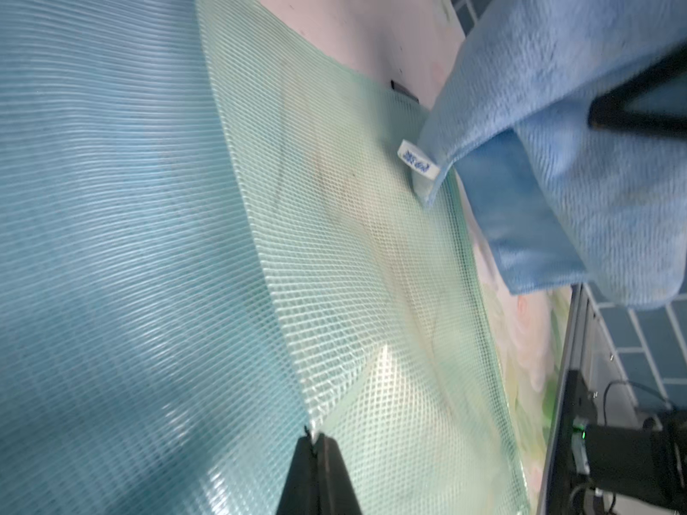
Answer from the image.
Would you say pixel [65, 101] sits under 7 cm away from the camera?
No
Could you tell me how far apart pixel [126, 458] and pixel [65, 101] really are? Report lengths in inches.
About 4.5 in.
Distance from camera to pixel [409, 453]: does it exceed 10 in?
No
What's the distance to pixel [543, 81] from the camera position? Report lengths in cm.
18.7 cm.
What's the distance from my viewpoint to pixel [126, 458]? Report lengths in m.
Its depth is about 0.084 m.
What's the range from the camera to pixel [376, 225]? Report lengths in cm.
Its depth is about 19.1 cm.
